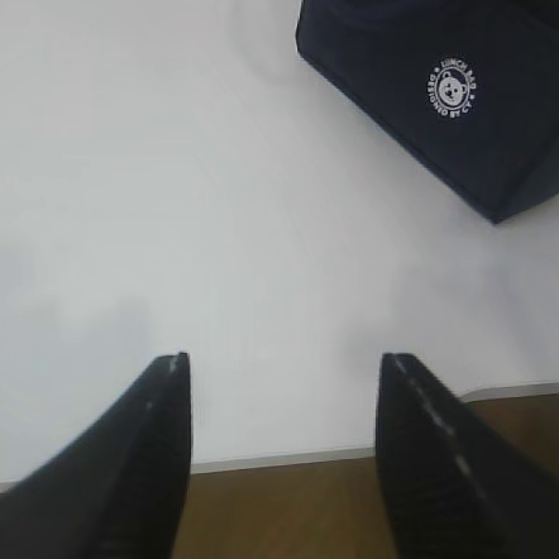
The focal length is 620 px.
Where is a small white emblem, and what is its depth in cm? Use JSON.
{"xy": [452, 84], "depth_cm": 33.6}
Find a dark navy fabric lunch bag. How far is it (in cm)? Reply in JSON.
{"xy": [505, 65], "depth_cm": 30.5}
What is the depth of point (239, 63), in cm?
45.2
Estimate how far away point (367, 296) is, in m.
0.338
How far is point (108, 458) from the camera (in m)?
0.080
